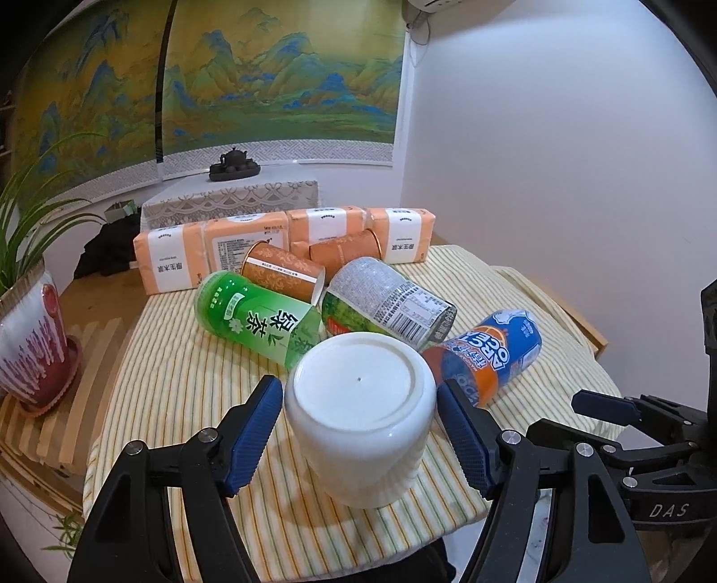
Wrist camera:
Prompt: Depth to the white cup seen at (361, 415), please.
Response: ~9.9 cm.

Prompt: How far off is the striped cloth seen at (179, 404) from whoever took this picture?
Response: ~19.2 cm.

Prompt: What depth would a depth sensor at the camera report for the grey-labelled bottle seen at (386, 305)?
Response: ~21.4 cm.

Prompt: Which is closer to where the photo was taken from, point (213, 326) or point (418, 182)?
Response: Point (213, 326).

Prompt: How far does the green tea bottle seen at (260, 321) lie from the point of view of this shot?
Response: ~21.5 cm.

Prompt: Tell me the distance between the camera and point (429, 89).
Response: ~123.1 cm.

Prompt: When you look at this picture and think about how far things are from the camera, which would you say is nearer, point (524, 389) or point (458, 118)?
Response: Point (524, 389).

